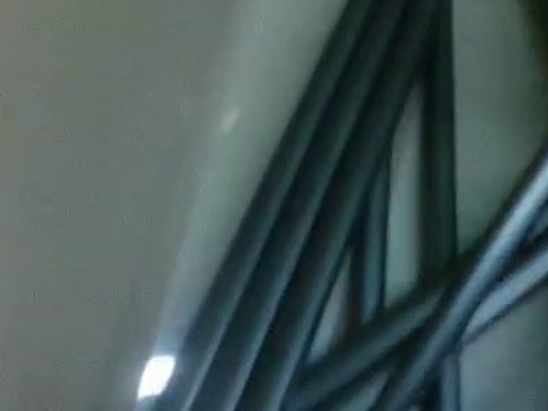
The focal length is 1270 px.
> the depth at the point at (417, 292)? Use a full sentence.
The camera sees the point at (417, 292) at a depth of 19.7cm.
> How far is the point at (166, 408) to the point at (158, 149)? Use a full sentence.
Measured point to point, the point at (166, 408) and the point at (158, 149) are 4.0cm apart.
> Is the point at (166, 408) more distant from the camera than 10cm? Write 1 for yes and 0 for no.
1
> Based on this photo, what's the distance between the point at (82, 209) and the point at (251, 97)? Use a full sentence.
The vector from the point at (82, 209) to the point at (251, 97) has a length of 4.0cm.
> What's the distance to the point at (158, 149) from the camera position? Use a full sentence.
In this image, the depth of the point at (158, 149) is roughly 20.3cm.
